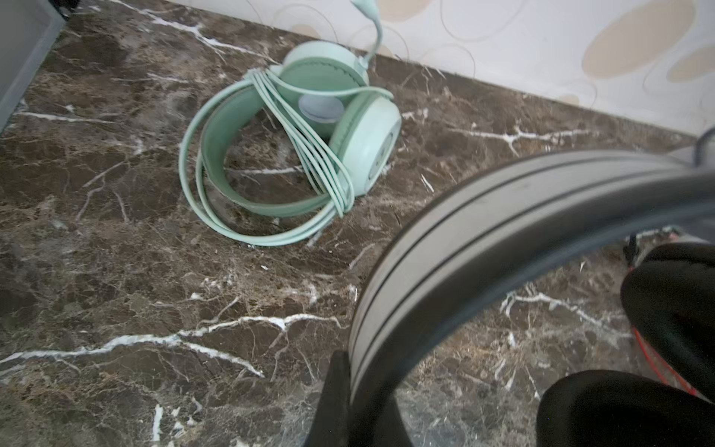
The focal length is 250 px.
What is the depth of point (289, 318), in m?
0.261
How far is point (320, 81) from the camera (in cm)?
23.9
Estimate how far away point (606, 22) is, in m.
0.324
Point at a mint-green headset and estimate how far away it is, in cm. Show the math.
Location: (316, 94)
Edge pixels: (259, 69), (352, 205)
Size in pixels = sqrt((352 - 259)**2 + (205 - 69)**2) = 165 px
Physical size ~ 16.4 cm
Distance = focal length * physical size / size in pixels = 250 * 16.4 / 165 = 24.8 cm
